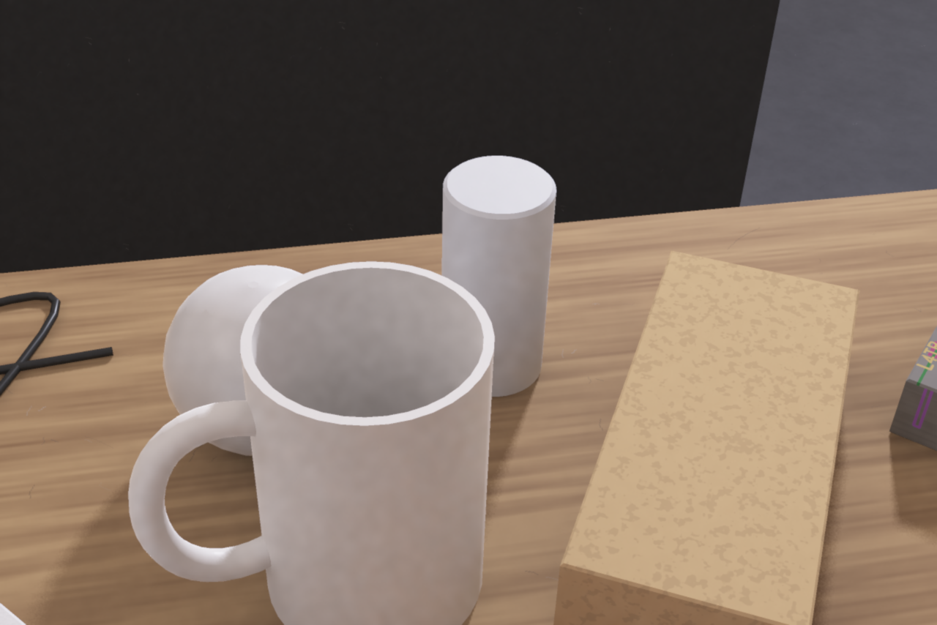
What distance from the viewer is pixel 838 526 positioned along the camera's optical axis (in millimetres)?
428

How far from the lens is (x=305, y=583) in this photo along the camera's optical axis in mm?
365

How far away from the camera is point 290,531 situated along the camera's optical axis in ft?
1.16

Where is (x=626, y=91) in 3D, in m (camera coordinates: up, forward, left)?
(0.165, 0.935, -0.118)

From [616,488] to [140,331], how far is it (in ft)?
0.70

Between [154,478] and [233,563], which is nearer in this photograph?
[154,478]

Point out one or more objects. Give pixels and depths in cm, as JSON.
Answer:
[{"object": "cylinder", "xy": [503, 256], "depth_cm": 43.1}]

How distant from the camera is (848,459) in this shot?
0.45m

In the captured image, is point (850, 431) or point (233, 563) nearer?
point (233, 563)

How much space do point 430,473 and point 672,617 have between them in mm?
88

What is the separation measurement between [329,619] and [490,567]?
6.3 centimetres

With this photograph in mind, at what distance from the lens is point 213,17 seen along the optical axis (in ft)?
2.75

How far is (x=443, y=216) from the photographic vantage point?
439 millimetres

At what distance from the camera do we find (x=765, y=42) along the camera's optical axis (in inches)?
36.66

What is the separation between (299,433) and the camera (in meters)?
0.33

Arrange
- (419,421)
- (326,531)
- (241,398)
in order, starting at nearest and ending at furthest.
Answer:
(419,421), (326,531), (241,398)

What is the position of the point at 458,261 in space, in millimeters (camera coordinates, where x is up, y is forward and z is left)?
(18, 439, 3)

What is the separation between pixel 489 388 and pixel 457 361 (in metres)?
0.03
